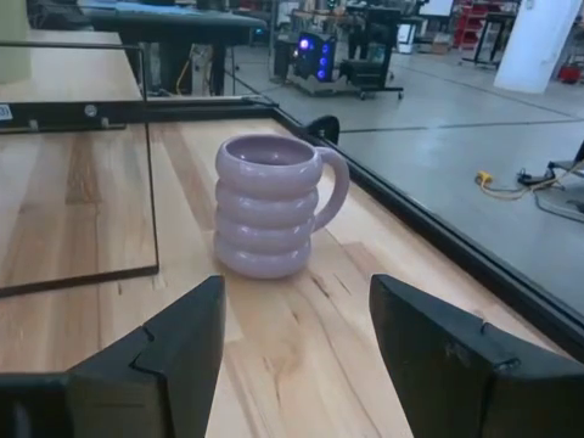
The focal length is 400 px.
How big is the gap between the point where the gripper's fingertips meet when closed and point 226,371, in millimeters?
175

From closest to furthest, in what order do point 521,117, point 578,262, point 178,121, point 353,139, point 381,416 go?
point 381,416 < point 178,121 < point 578,262 < point 353,139 < point 521,117

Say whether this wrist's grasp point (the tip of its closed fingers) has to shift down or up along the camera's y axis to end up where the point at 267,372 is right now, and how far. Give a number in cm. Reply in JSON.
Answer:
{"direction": "down", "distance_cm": 8.3}

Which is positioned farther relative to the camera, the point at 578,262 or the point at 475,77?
the point at 475,77

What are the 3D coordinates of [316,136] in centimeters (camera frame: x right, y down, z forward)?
(4.0, -13.6, 66.0)

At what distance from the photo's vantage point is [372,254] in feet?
1.311

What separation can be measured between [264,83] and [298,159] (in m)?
4.799

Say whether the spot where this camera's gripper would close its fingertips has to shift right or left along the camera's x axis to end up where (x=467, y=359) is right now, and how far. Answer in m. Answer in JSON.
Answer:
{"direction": "right", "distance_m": 0.027}

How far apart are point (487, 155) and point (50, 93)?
3.612m

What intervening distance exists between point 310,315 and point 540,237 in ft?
7.787

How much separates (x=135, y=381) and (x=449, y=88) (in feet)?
19.671

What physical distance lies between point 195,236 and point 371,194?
240mm

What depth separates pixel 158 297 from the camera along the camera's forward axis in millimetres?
309

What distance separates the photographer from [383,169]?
291.5 centimetres

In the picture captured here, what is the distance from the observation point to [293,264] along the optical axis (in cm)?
33.5

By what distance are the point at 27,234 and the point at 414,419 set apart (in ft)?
1.288

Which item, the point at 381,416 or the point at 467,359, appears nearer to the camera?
the point at 467,359

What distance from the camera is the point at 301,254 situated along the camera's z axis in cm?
33.7

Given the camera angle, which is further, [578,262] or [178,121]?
[578,262]

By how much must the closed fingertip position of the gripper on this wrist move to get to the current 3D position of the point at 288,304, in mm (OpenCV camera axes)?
(-5, 51, 212)

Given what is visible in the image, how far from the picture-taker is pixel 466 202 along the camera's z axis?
2.570 m

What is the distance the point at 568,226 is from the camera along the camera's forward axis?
2418mm

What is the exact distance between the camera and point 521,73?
5.425 meters

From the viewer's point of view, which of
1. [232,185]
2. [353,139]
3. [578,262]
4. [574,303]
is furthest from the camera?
[353,139]

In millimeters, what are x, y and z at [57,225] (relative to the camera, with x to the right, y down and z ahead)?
(-235, 7, 376)

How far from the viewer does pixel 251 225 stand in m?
0.309

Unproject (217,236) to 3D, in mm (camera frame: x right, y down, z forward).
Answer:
(-66, 15, 344)
